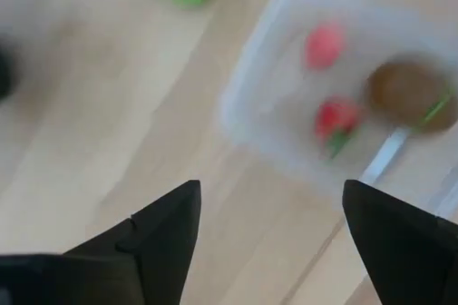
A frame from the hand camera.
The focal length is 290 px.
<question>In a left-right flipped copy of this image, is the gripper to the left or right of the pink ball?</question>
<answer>Right.</answer>
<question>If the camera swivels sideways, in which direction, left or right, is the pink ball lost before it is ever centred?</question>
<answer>Left.</answer>
